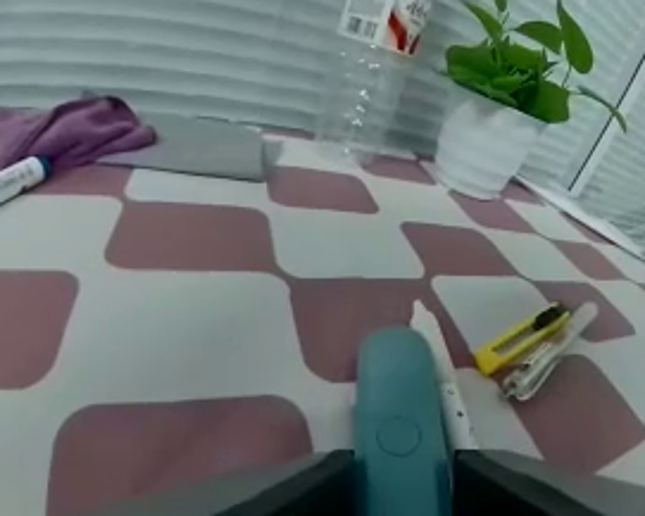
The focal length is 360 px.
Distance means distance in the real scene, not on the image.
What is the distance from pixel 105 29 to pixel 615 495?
444 mm

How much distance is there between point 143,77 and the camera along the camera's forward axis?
0.333 meters

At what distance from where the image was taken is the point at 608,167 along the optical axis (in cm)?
57.4

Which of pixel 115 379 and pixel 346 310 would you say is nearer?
pixel 115 379

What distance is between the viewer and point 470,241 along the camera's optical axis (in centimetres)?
26.6

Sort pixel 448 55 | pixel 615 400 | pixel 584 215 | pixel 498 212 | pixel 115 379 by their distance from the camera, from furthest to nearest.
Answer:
1. pixel 584 215
2. pixel 498 212
3. pixel 448 55
4. pixel 615 400
5. pixel 115 379

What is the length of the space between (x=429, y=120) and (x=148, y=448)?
1.479 ft

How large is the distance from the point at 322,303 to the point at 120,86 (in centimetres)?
32.1

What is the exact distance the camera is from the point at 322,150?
33.4cm

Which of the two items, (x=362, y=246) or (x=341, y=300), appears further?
(x=362, y=246)

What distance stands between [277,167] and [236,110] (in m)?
0.134

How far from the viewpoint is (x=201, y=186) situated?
0.244m

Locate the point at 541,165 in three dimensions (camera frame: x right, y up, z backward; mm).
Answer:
(370, 167, -534)

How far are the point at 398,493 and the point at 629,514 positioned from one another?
68 millimetres

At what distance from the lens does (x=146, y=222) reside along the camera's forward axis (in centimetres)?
20.1

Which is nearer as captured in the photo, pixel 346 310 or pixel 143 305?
pixel 143 305

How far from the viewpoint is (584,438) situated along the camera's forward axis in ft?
0.422

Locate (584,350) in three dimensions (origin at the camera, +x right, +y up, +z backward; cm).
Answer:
(16.2, -5.9, -18.1)

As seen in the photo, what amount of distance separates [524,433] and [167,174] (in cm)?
26.5

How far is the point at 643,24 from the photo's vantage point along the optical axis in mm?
381

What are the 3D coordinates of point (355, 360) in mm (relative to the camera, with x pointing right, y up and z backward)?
(14, -44, -151)

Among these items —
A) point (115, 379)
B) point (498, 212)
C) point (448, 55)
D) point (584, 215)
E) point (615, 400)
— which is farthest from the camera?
point (584, 215)

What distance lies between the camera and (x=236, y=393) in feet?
0.422
